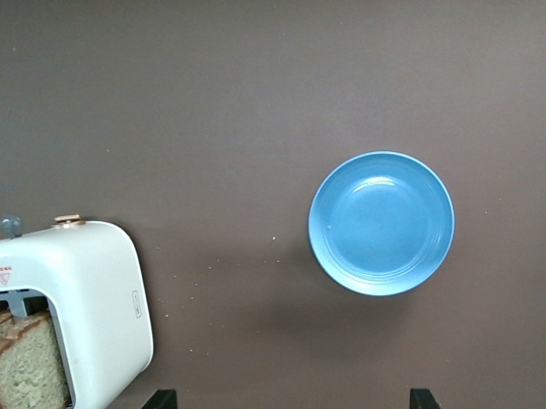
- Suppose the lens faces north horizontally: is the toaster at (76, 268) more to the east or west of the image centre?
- west
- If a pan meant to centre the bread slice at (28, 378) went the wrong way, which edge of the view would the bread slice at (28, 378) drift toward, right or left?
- left
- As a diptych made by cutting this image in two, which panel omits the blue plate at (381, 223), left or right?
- left
